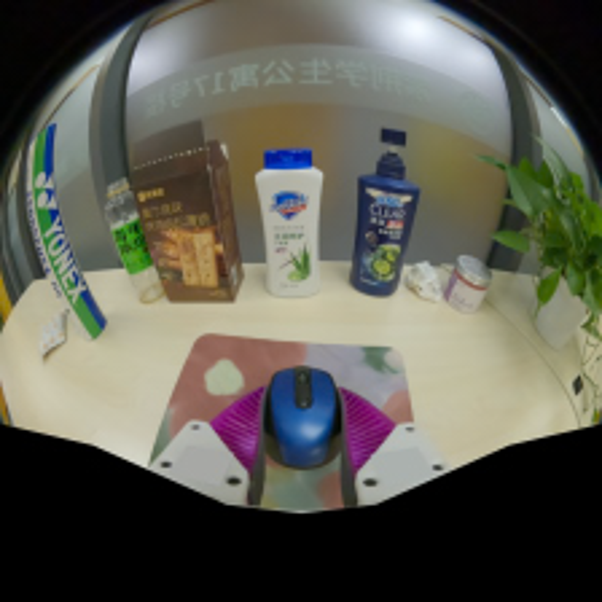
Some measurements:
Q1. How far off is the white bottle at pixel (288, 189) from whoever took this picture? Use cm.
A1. about 24.3 centimeters

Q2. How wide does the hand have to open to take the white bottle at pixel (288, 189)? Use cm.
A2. about 6.5 centimeters

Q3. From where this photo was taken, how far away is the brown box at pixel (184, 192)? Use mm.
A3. about 227 millimeters

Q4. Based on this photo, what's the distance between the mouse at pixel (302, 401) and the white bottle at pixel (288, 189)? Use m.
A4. about 0.218 meters

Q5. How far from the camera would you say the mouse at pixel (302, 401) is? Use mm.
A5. about 122 millimeters

